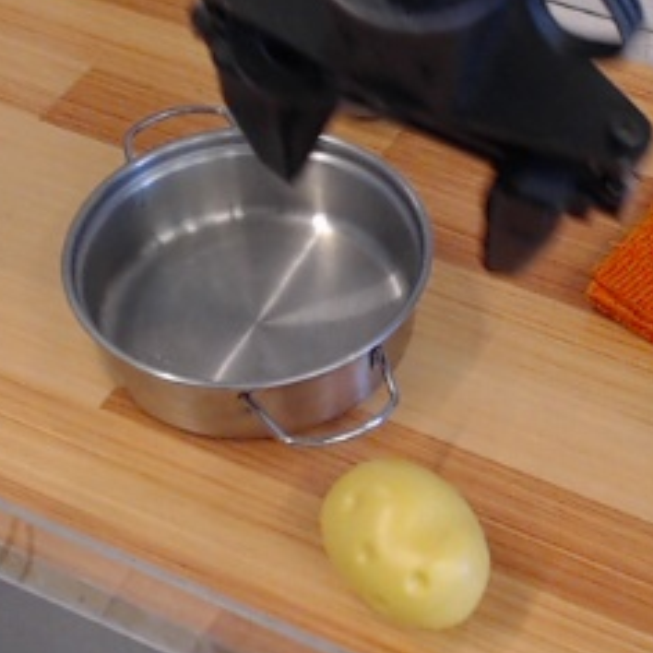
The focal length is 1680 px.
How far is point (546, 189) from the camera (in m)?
0.338
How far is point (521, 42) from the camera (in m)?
0.333
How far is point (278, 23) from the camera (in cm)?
33.4
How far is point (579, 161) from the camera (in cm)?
33.6
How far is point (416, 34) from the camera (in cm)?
30.3
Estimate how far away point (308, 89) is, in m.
0.373
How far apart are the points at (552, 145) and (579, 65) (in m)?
0.018
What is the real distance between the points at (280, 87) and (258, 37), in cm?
1.1
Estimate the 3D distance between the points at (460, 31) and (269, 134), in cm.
8.1
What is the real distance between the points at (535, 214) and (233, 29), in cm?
7.4
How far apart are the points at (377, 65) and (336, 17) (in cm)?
1.4
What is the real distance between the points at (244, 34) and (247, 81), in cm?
1.0
